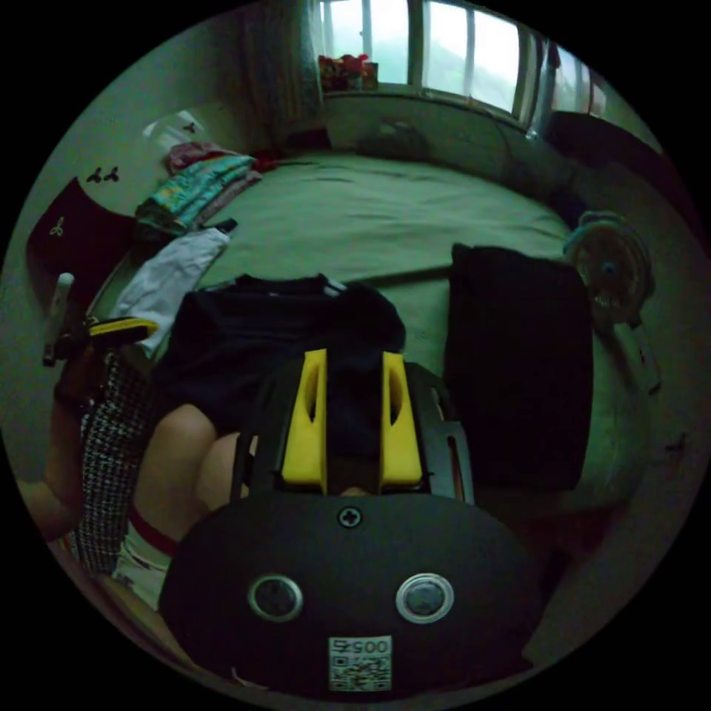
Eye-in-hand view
> Now determine: point (211,279) or point (472,333), which is farther from the camera?
Point (211,279).
> depth from camera for point (474,259)
Answer in mm. A rough figure will do.
About 289 mm.
> In this picture, how far from the camera is point (305,190)? Answer in mm. A rough figure will do.
About 655 mm.
